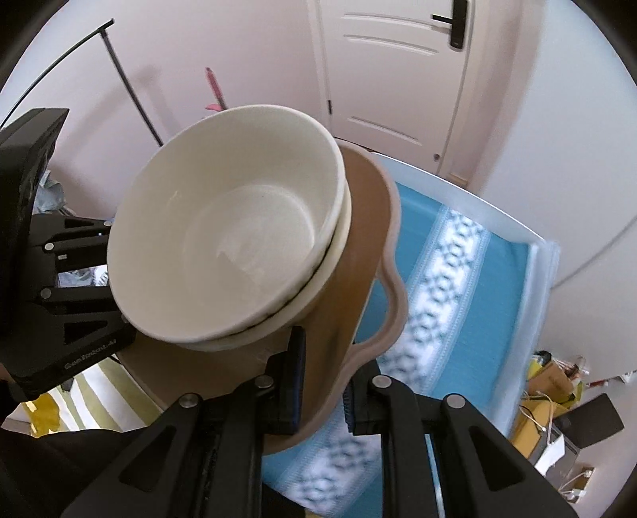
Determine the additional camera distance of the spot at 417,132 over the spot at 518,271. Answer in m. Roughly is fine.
0.87 m.

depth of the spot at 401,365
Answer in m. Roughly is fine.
0.22 m.

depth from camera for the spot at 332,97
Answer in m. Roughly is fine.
1.25 m.

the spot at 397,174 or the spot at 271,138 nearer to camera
The spot at 271,138.

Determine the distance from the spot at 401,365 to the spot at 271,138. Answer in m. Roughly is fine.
0.22 m.

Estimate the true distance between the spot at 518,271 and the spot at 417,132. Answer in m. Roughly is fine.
1.20 m.

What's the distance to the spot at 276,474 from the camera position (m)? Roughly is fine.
0.18 m.

